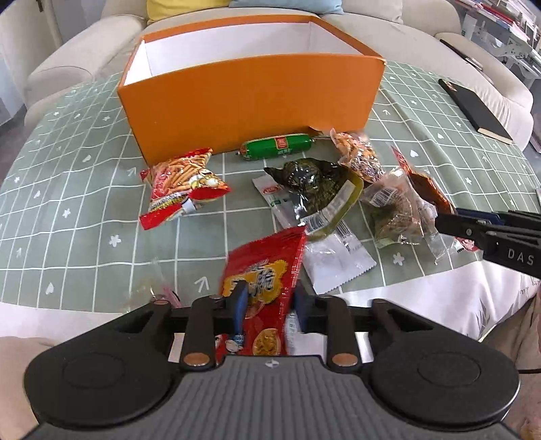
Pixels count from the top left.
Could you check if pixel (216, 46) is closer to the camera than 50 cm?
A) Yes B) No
A) Yes
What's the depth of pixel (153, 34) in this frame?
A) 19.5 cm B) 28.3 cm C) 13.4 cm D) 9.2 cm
B) 28.3 cm
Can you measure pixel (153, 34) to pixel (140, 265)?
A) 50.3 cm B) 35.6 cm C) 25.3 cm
B) 35.6 cm
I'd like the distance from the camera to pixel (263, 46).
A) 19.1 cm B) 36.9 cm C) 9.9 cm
B) 36.9 cm
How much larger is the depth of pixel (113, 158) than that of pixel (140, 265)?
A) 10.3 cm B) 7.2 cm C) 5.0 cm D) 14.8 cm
B) 7.2 cm
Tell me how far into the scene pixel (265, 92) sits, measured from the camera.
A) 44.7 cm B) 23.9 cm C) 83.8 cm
B) 23.9 cm
